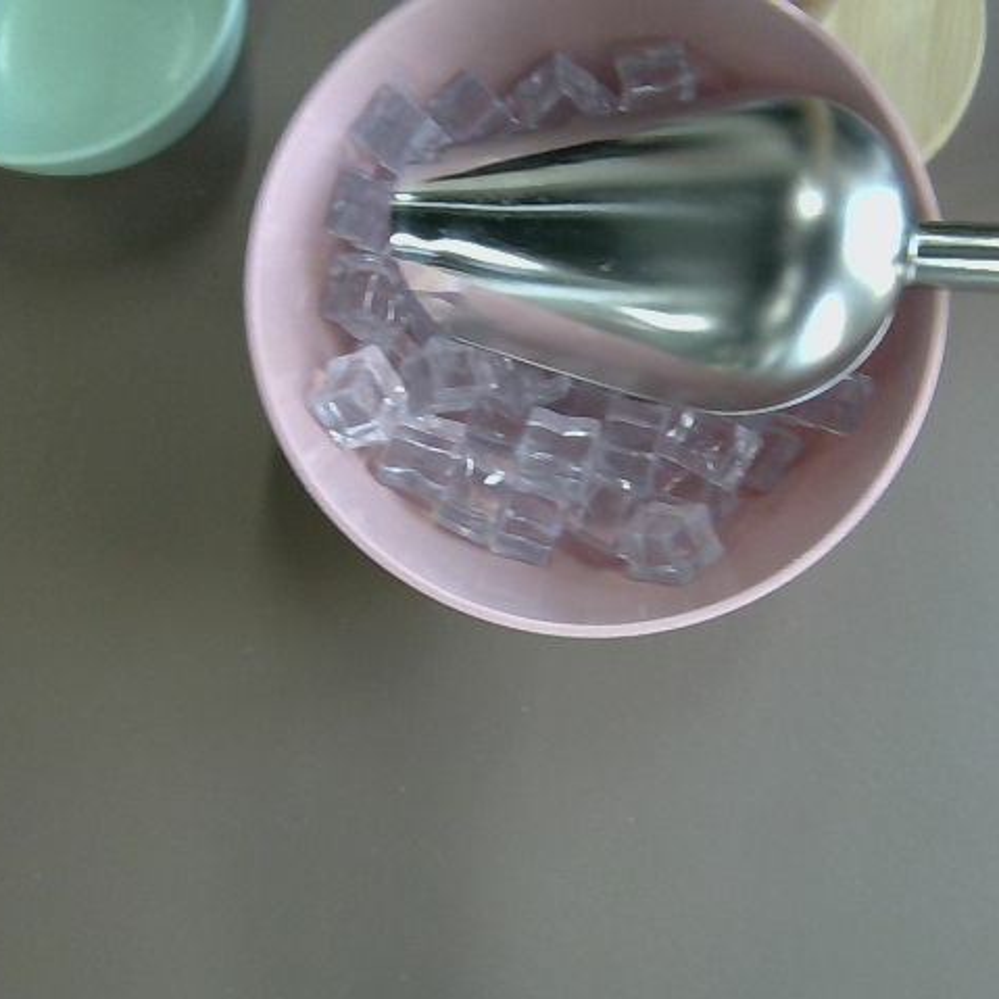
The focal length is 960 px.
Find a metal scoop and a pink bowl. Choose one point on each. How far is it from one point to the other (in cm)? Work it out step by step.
Metal scoop: pixel (716, 259), depth ≈ 26.7 cm
Pink bowl: pixel (768, 46), depth ≈ 29.6 cm
Offset across the image ≈ 7.6 cm
Depth offset = 29.6 - 26.7 = 2.9 cm
Total distance = √(offset across the image² + depth offset²) = √(7.6² + 2.9²) = 8.1 cm
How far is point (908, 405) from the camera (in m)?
0.29
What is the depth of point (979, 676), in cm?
37.5
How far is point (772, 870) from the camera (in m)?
0.37
